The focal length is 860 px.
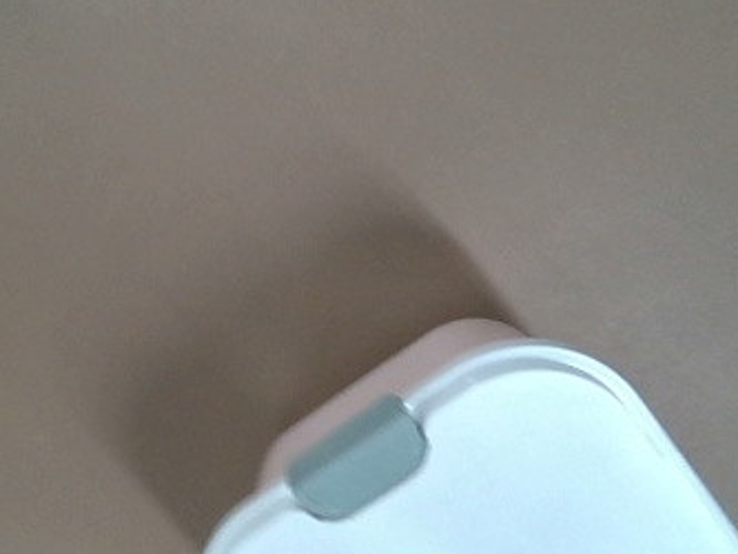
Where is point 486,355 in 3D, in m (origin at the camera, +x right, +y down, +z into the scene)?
(0.052, 0.036, 0.392)

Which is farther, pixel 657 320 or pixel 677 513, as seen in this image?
pixel 657 320

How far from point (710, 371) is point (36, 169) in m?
0.434

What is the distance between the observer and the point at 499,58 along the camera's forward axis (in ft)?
1.658

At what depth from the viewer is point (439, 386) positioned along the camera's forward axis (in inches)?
15.35

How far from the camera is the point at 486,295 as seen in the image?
53.7 cm

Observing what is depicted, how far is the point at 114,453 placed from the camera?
54.3cm

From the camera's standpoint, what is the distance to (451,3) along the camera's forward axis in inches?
19.54

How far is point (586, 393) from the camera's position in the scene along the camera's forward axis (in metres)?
0.390

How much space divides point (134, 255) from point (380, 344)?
0.161 metres

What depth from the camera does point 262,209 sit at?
515 millimetres

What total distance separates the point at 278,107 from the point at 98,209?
124mm

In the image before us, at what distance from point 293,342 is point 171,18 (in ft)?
0.673

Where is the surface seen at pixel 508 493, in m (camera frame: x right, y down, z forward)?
(0.064, 0.100, 0.402)

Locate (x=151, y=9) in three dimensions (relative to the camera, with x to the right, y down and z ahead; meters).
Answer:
(-0.124, -0.152, 0.484)

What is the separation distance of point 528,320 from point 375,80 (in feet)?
0.571

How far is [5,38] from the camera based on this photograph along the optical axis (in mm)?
481

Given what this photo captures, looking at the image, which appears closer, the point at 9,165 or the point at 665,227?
the point at 9,165

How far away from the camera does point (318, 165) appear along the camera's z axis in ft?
1.677

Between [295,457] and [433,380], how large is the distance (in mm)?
76

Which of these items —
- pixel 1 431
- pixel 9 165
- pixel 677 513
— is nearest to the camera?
pixel 677 513

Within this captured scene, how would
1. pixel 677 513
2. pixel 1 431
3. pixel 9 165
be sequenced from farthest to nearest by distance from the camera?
1. pixel 1 431
2. pixel 9 165
3. pixel 677 513
